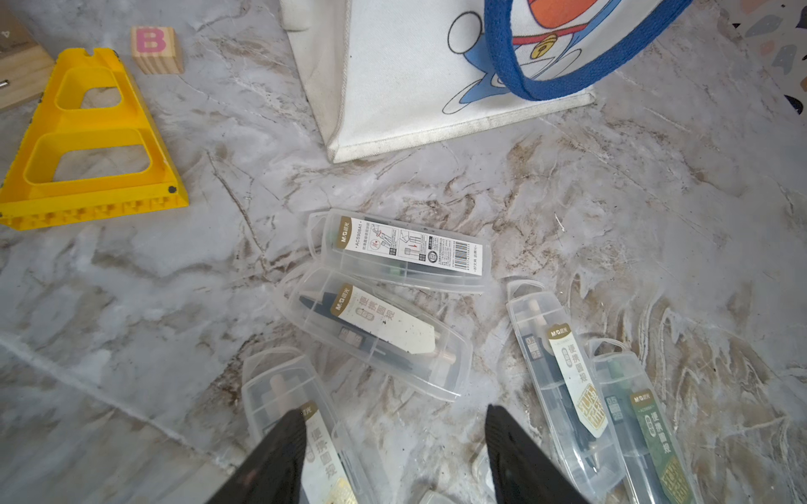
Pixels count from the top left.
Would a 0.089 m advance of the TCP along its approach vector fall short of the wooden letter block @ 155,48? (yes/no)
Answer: Yes
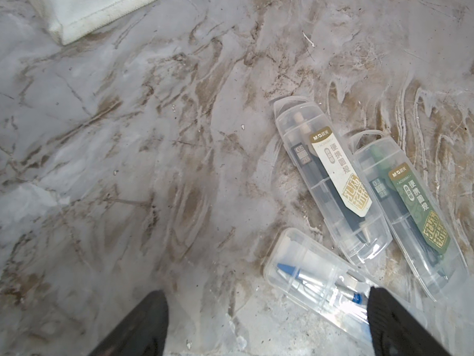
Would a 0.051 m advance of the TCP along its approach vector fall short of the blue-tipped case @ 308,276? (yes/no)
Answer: Yes
